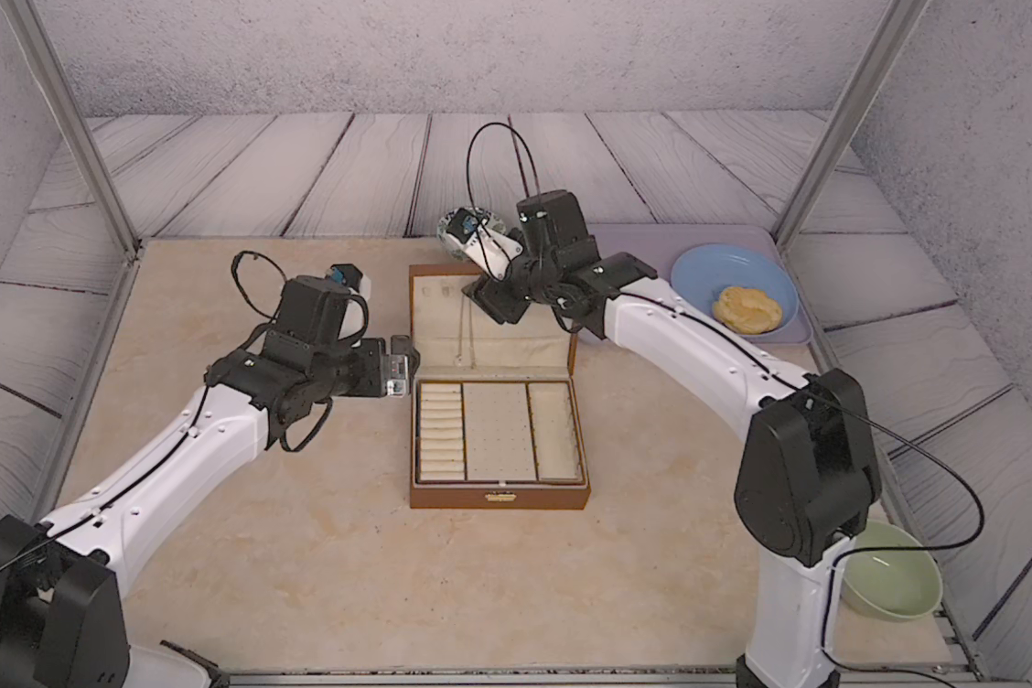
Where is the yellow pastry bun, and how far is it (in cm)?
(743, 309), 108.3 cm
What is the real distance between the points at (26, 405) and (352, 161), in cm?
60.3
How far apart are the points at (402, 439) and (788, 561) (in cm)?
53.8
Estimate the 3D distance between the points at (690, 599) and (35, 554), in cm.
72.7
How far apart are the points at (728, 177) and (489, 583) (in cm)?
77.5
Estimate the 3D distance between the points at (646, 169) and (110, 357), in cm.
92.2
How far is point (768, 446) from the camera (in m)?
0.50
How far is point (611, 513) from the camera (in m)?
0.91
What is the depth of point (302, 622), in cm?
83.0
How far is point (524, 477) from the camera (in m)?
0.88
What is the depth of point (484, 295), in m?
0.82
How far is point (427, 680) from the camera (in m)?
0.81
